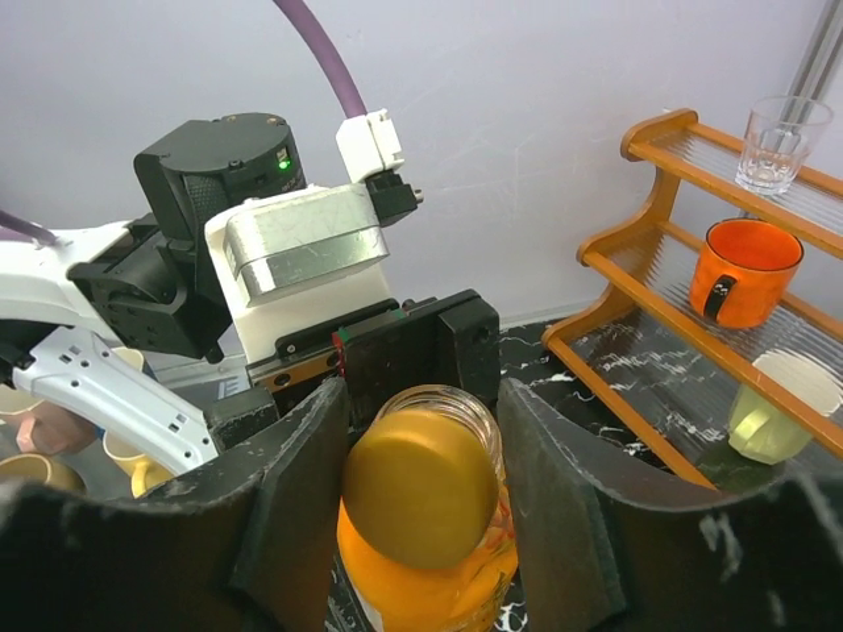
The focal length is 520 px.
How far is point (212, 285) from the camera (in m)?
0.241
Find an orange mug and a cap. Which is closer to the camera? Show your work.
Orange mug: pixel (747, 263), depth ≈ 53.0 cm
Cap: pixel (419, 481), depth ≈ 12.3 cm
Depths: 12.3 < 53.0
Closer to the camera: cap
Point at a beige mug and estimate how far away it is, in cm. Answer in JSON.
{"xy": [40, 468], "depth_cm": 56.2}
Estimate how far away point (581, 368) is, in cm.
69.3
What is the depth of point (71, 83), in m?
0.515
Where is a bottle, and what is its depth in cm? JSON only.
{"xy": [426, 533], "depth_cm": 12.7}
